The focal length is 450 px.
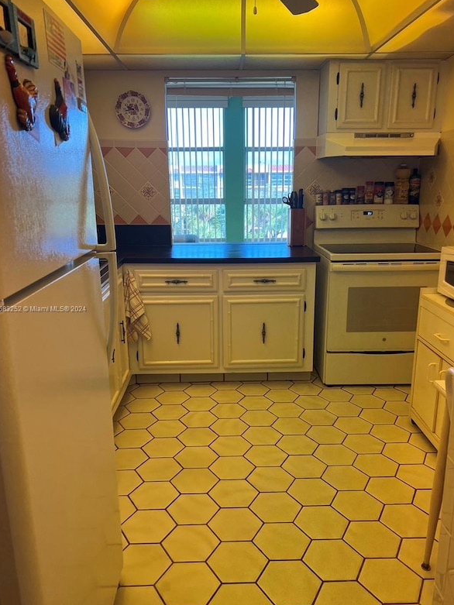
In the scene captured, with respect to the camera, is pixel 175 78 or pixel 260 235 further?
pixel 260 235

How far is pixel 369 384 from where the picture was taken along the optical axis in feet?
9.98

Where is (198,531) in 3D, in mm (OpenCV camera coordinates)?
(-114, 921, 1801)

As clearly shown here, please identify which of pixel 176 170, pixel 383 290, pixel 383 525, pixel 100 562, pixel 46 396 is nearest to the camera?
pixel 46 396

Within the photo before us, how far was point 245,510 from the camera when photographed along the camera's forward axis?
75.2 inches

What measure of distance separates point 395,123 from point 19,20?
270cm

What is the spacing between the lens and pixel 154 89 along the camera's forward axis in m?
3.24

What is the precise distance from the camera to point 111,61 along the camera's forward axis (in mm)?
2953

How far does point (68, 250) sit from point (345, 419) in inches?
80.8

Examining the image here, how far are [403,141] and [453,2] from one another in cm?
93

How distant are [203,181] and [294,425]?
2287 millimetres

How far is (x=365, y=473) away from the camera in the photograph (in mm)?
2137

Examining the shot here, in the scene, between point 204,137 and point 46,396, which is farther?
point 204,137

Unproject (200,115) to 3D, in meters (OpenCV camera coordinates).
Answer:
(-0.21, -1.51, 3.65)

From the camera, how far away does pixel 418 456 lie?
89.1 inches

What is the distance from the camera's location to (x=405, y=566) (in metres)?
1.62

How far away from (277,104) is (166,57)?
104 cm

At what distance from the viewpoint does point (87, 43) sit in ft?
8.54

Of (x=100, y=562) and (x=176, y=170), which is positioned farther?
(x=176, y=170)

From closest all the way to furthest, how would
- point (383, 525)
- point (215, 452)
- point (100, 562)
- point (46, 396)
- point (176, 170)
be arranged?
1. point (46, 396)
2. point (100, 562)
3. point (383, 525)
4. point (215, 452)
5. point (176, 170)

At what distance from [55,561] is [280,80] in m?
3.25

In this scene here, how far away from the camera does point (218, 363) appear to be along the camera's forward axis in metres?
3.08

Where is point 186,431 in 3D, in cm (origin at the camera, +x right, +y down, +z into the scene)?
(-23, 72, 253)
